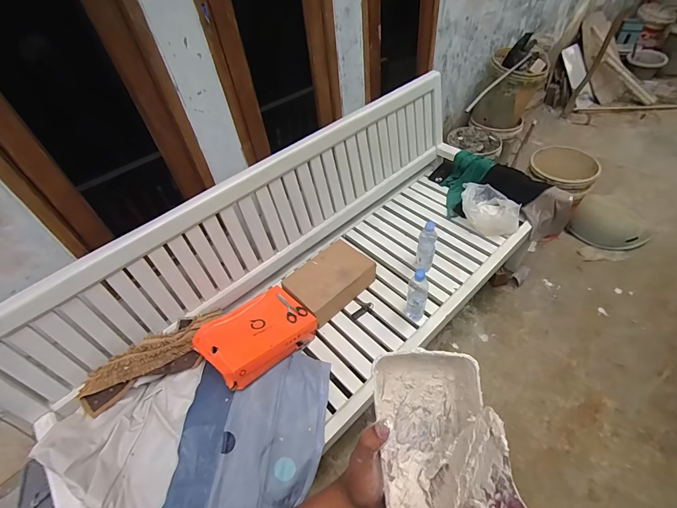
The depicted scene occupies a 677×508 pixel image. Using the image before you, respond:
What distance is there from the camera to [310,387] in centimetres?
109.7

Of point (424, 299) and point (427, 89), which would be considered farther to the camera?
point (427, 89)

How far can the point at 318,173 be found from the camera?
1.38 metres

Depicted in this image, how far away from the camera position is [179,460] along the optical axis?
94.6cm

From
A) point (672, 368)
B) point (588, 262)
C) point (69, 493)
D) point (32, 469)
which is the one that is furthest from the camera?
point (588, 262)

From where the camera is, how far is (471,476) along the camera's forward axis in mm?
316

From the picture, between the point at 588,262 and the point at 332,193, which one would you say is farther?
the point at 588,262

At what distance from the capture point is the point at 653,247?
198.1 cm

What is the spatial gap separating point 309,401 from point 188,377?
0.40m

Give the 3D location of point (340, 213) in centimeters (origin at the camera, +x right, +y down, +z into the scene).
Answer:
(0.9, -18.0, 154.2)

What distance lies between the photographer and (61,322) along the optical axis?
967 millimetres

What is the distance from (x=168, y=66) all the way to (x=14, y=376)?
984 millimetres

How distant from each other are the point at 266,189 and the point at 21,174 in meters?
0.66

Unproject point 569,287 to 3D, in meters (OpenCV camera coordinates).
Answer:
(1.230, 0.181, 1.826)

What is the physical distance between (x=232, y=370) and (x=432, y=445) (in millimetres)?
769

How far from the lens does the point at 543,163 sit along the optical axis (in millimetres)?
1888

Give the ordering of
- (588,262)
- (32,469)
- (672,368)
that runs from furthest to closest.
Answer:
(588,262)
(672,368)
(32,469)

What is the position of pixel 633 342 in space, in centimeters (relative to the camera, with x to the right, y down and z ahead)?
(136.3, 41.0, 158.7)

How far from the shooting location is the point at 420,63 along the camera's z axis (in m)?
1.85

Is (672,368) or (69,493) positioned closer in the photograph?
(69,493)

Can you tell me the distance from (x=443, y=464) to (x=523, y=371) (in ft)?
4.63

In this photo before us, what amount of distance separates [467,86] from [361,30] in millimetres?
1146

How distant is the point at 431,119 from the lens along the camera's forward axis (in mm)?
1749
